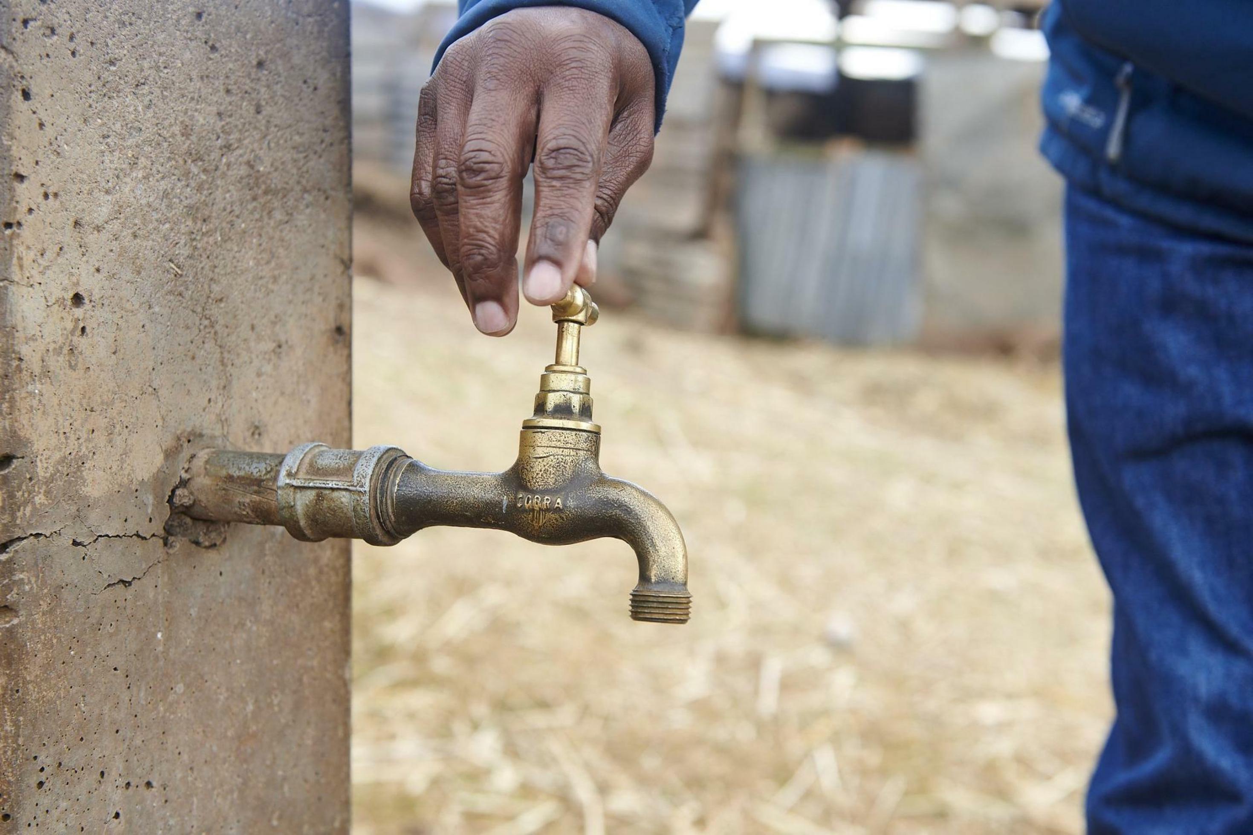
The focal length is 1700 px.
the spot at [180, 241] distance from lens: 719 millimetres.
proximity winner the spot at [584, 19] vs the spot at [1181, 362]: The spot at [584, 19].
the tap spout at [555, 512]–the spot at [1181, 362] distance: 335 millimetres.
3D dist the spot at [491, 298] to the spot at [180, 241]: 153 millimetres.
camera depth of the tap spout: 688 millimetres.
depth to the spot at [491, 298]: 656 millimetres.
